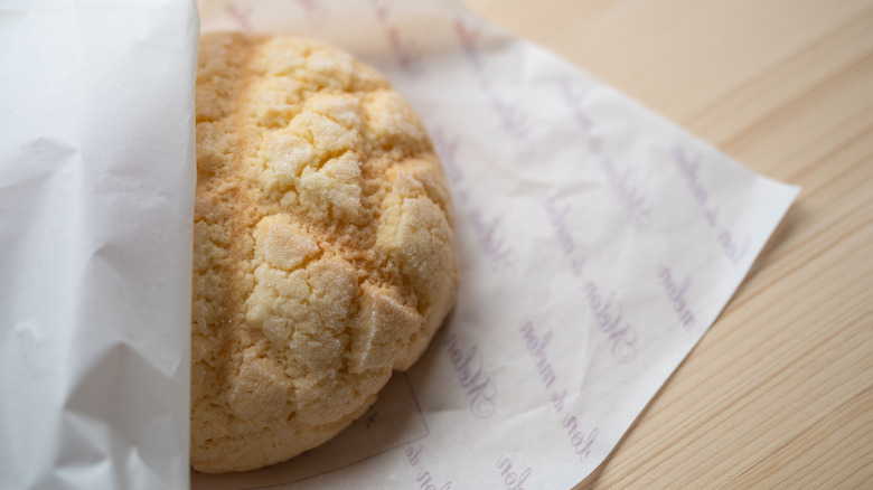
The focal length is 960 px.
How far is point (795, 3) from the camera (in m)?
0.290
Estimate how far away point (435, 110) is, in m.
0.292
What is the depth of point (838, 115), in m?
0.274
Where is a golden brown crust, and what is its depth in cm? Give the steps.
Position in the image: (306, 245)
Edge pixels: (289, 456), (322, 44)
Apparent size = sqrt((322 - 289)**2 + (456 - 44)**2) = 413 px
Real size ~ 10.0 cm
Depth = focal length * real size / apparent size = 960 * 10.0 / 413 = 23.2 cm
